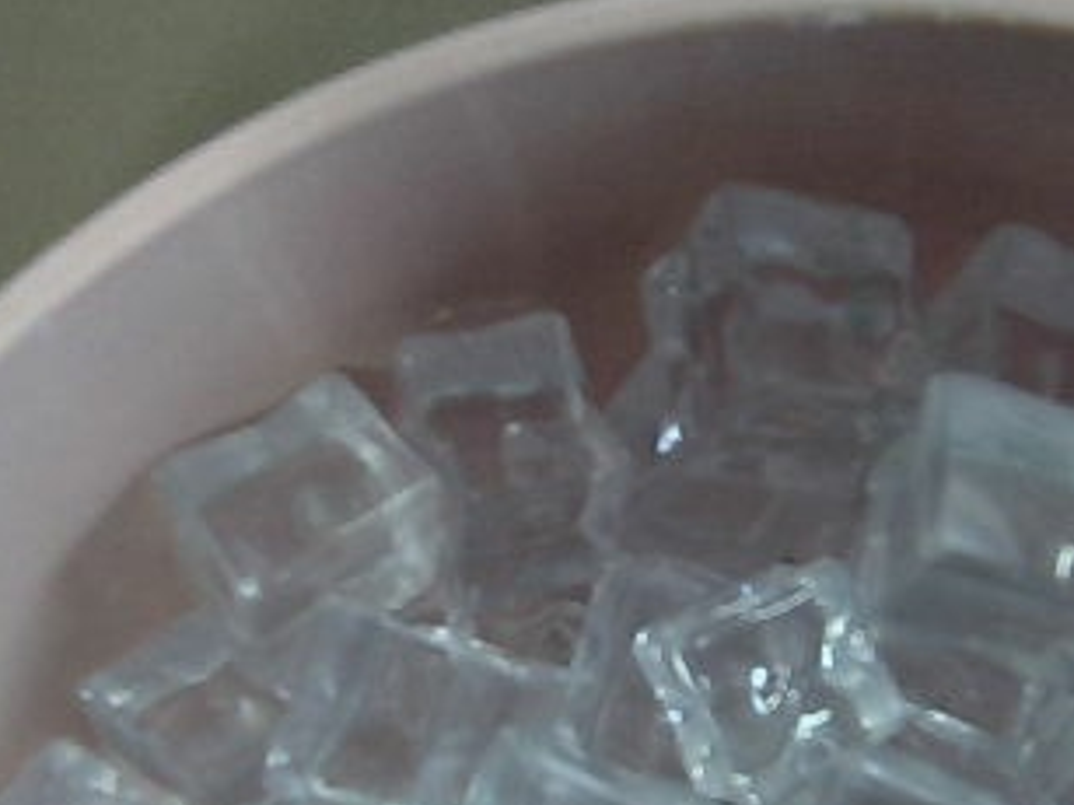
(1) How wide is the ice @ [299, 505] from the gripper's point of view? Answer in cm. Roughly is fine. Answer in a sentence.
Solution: The ice @ [299, 505] measures 3 centimetres across.
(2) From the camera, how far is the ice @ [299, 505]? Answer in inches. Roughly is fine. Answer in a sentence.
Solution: The ice @ [299, 505] sits 7 inches from the camera.
